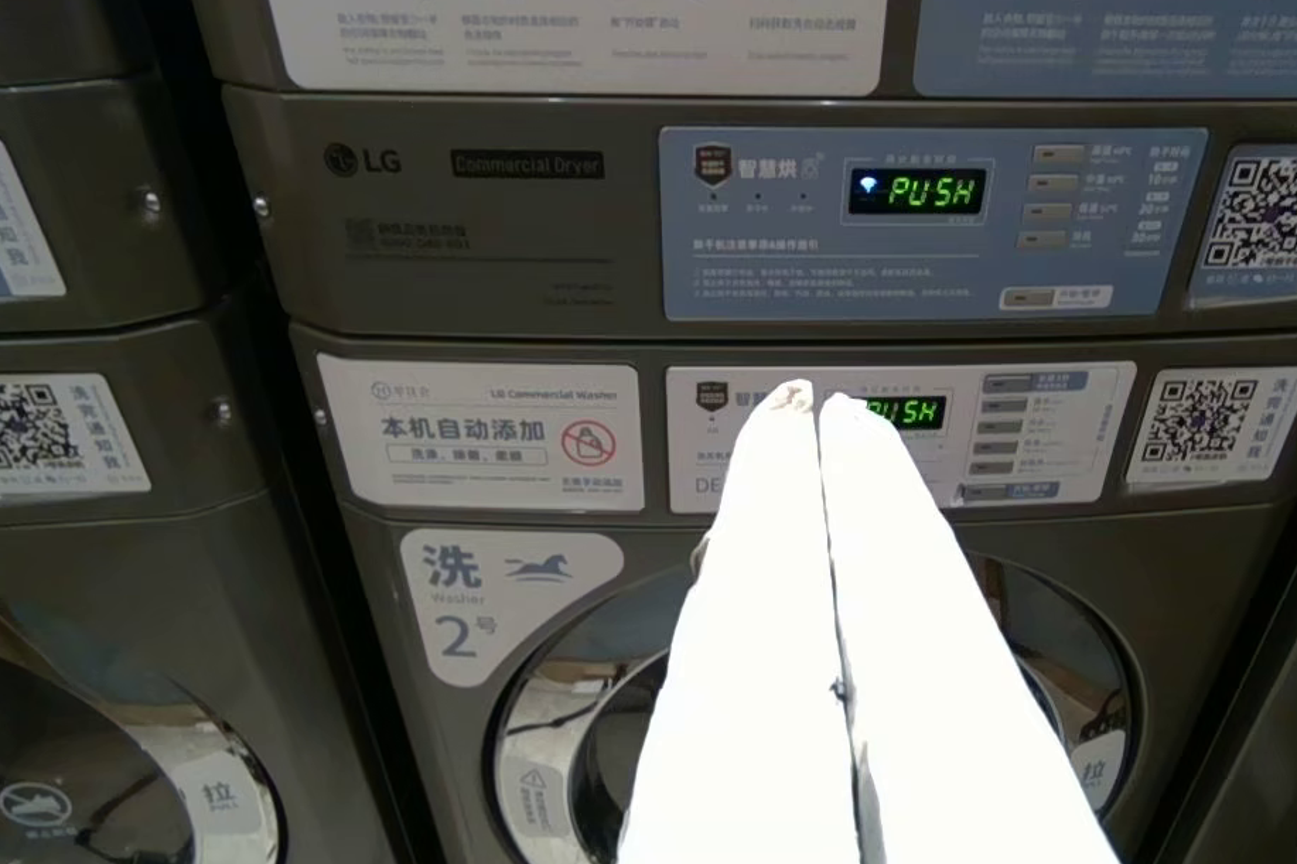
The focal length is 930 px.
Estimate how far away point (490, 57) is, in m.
0.430
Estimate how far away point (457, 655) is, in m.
0.665
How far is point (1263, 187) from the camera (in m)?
0.491
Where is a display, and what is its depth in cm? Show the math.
Pixel: (935, 191)
Edge pixels: (849, 192), (983, 192)
Apparent span = 983 − 849 = 134 px
True span ≈ 6.9 cm
Distance from the camera = focal length × true span / apparent span = 930 × 6.9 / 134 = 47.9 cm
